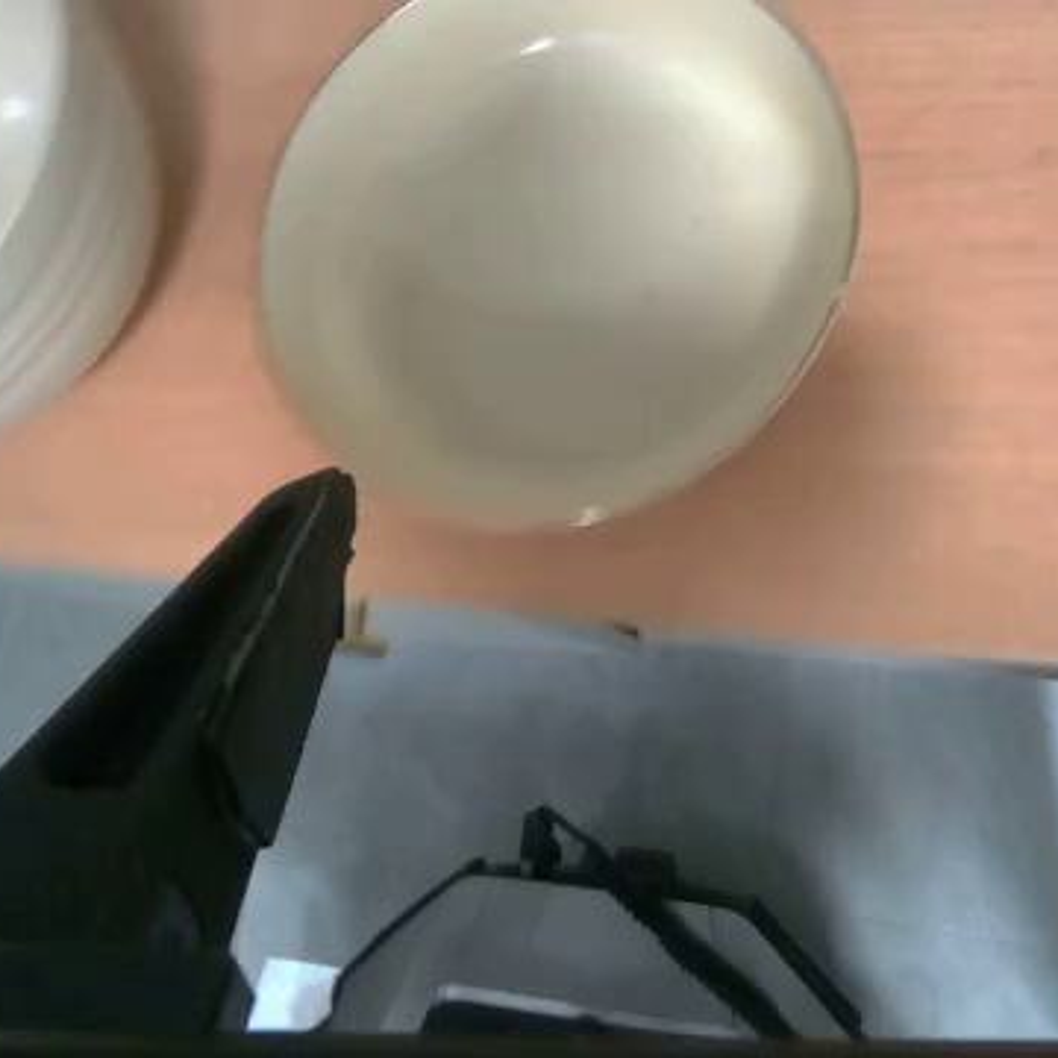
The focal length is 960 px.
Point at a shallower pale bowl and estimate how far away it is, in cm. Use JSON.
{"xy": [559, 236], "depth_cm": 25.8}
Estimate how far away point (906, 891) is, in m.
0.916
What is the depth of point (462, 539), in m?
0.236
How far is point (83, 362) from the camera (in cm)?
24.6
